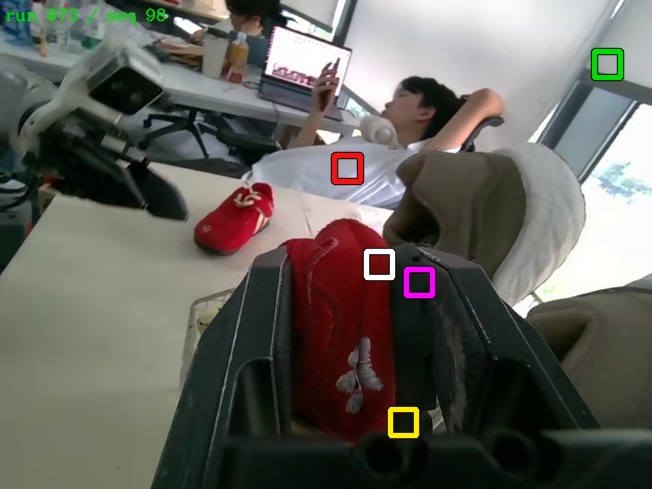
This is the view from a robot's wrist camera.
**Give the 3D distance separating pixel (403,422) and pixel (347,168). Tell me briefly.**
Close to 100.5 cm.

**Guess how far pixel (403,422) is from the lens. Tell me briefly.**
Approximately 8.3 cm.

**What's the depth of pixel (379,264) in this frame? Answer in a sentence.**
It's 8.8 cm away.

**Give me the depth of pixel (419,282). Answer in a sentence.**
I'd estimate 8.7 cm.

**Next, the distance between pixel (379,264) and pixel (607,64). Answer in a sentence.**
The distance is about 114.9 cm.

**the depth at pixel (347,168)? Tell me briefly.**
Roughly 105.9 cm from the viewpoint.

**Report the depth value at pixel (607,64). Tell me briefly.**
Estimated at 92.6 cm.

